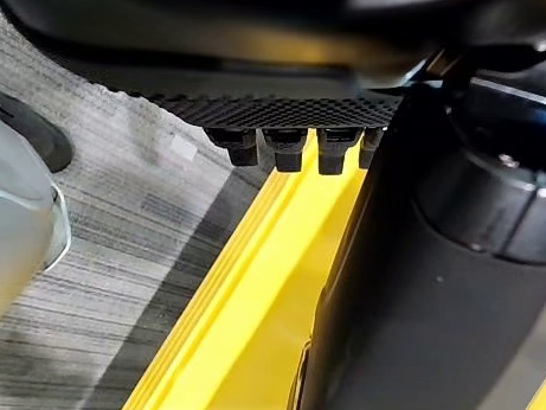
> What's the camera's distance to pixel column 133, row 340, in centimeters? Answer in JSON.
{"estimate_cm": 67.7}
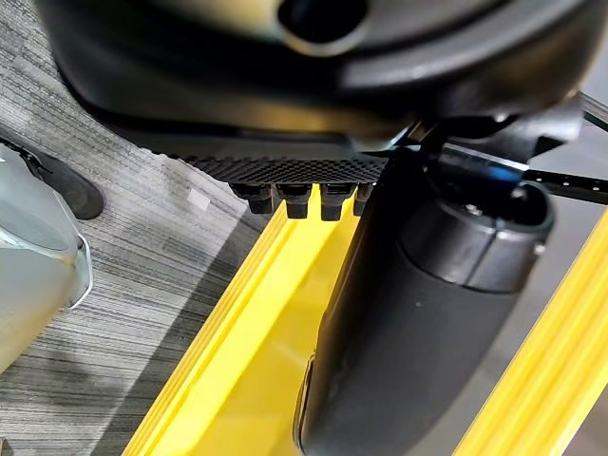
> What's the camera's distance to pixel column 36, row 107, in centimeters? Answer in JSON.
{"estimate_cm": 41.6}
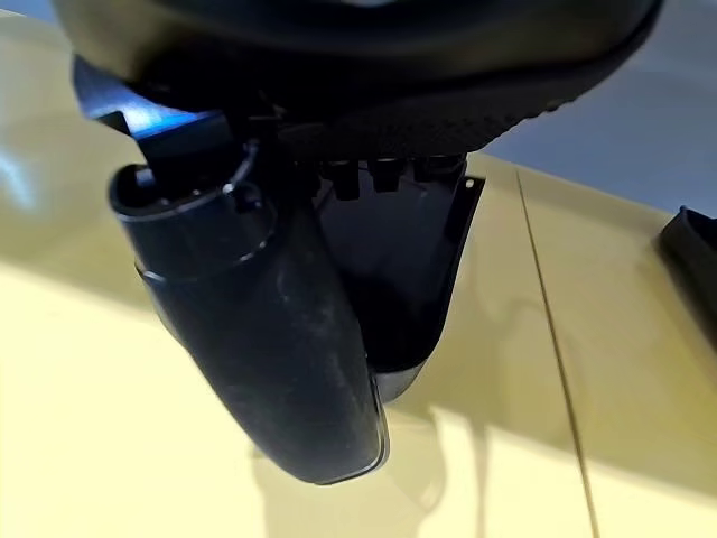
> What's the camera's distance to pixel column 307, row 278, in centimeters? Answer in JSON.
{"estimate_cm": 5.8}
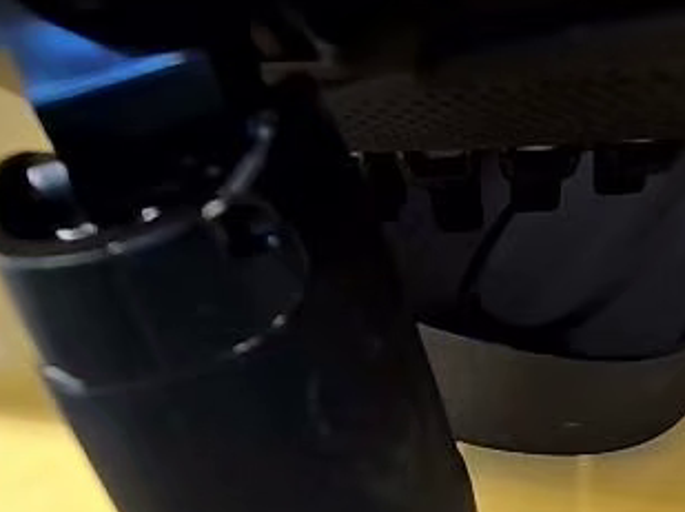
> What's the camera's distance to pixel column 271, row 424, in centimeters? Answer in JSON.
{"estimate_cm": 5.3}
